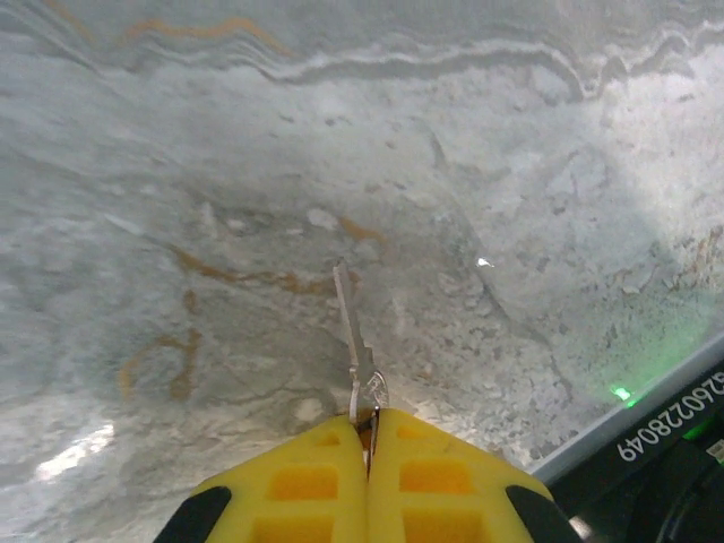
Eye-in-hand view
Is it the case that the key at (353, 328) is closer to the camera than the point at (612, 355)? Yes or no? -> yes
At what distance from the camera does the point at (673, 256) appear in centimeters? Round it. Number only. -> 11
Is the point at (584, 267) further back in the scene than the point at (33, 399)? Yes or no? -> yes
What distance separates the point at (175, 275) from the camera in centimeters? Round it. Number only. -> 8
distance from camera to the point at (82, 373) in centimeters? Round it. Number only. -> 8
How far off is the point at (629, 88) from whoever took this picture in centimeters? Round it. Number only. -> 10
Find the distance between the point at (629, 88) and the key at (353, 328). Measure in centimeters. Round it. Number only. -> 8
